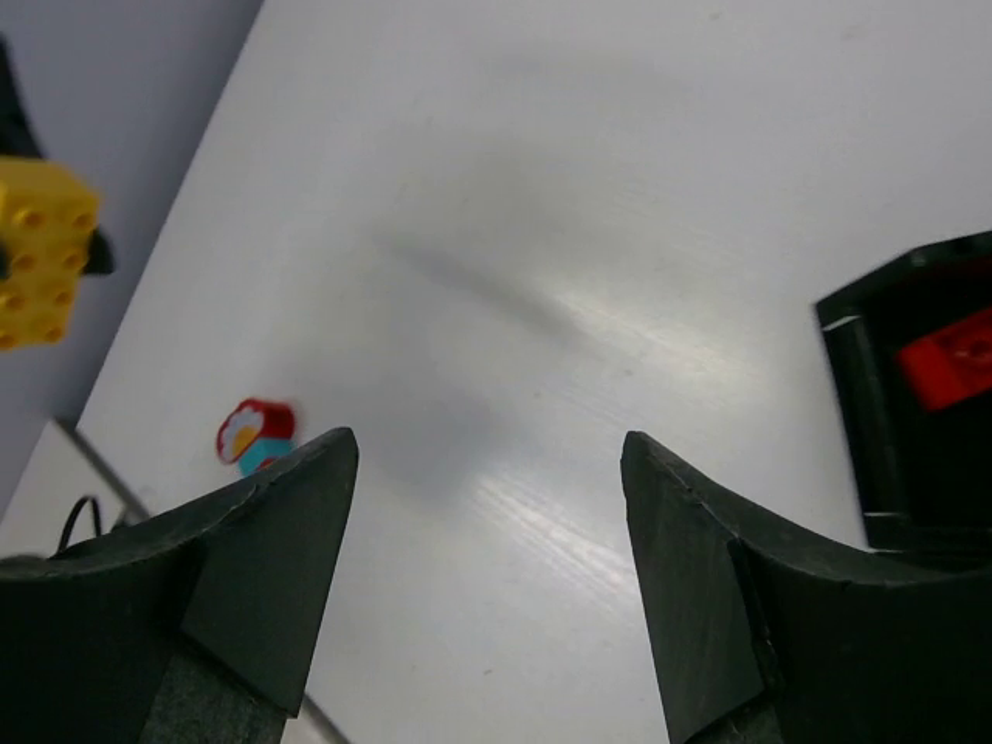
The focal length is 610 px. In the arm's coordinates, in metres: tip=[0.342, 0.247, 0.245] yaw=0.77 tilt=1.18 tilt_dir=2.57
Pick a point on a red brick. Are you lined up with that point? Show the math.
Red brick: at (949, 355)
Where the gripper would land if lowered straight down: (699, 488)
Error right in the picture ≈ 0.122 m
Error up in the picture ≈ 0.056 m
Picture right, in the arm's axes = (cos(yaw), sin(yaw)) = (cos(0.77), sin(0.77)) = (0.718, 0.696)
Picture up, in the arm's axes = (-sin(yaw), cos(yaw)) = (-0.696, 0.718)
Move = error right × picture right + error up × picture up = 0.122 × (0.718, 0.696) + 0.056 × (-0.696, 0.718) = (0.049, 0.125) m
Target = tip + move = (0.342, 0.247) + (0.049, 0.125) = (0.391, 0.372) m
Length of the move = √(0.049² + 0.125²) = 0.134 m
Lined up (within 0.02 m)? 0.134 ≥ 0.02, so no
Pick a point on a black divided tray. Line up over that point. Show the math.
Black divided tray: at (854, 419)
Where the gripper would land if lowered straight down: (699, 488)
Error right in the picture ≈ 0.081 m
Error up in the picture ≈ 0.027 m
Picture right, in the arm's axes = (cos(yaw), sin(yaw)) = (cos(0.77), sin(0.77)) = (0.718, 0.696)
Picture up, in the arm's axes = (-sin(yaw), cos(yaw)) = (-0.696, 0.718)
Move = error right × picture right + error up × picture up = 0.081 × (0.718, 0.696) + 0.027 × (-0.696, 0.718) = (0.039, 0.076) m
Target = tip + move = (0.342, 0.247) + (0.039, 0.076) = (0.381, 0.323) m
Length of the move = √(0.039² + 0.076²) = 0.085 m
Lined up already (within 0.02 m)? 0.085 ≥ 0.02, so no
